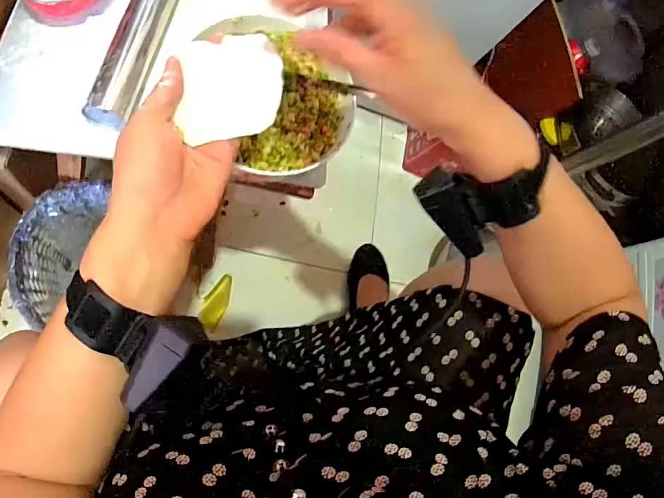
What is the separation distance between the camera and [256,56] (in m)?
0.300

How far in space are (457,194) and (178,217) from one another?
0.627 ft

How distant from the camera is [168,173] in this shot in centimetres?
25.8

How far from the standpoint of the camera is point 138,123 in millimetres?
250

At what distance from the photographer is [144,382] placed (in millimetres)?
240

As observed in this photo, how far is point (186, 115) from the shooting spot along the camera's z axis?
0.954 ft

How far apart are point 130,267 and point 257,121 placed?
136mm

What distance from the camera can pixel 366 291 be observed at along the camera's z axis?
91.9 cm

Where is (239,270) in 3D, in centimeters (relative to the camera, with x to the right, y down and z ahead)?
(-18.4, 4.3, 86.8)

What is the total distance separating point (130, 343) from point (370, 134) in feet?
2.933

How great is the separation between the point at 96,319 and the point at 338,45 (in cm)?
22.1

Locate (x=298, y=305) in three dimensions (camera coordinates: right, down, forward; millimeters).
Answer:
(-66, 114, 892)

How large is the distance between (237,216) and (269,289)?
16.4cm

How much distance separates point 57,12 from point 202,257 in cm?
56.4

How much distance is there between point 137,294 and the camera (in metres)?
0.251

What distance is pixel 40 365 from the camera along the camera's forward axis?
233 mm

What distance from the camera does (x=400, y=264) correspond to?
97.6 centimetres

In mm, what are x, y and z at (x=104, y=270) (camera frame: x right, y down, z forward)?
(-137, 15, 242)
